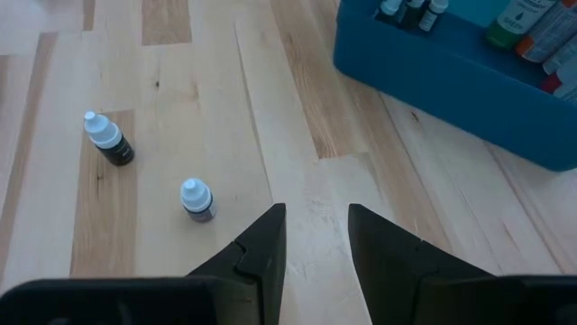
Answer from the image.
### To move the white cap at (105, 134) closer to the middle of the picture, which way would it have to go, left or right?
Right.

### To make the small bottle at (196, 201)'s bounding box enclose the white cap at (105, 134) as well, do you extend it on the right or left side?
Left.

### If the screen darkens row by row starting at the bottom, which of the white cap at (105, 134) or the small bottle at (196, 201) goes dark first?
The small bottle.

